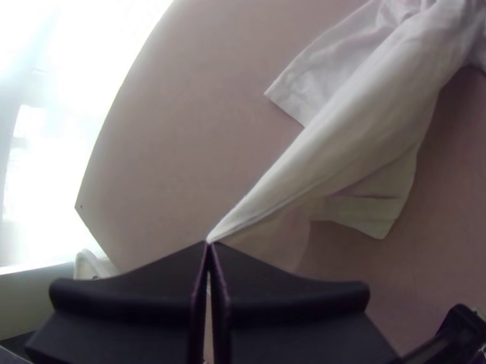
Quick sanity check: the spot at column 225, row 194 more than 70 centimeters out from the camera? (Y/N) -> N.
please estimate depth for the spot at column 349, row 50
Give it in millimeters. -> 218 millimeters.
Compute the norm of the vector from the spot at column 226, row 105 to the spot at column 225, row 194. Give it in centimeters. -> 10.9 centimeters.
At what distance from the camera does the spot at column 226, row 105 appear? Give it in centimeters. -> 27.4 centimeters.
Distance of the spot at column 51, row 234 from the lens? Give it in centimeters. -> 51.1 centimeters.
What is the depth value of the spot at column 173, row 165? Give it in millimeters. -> 303 millimeters.
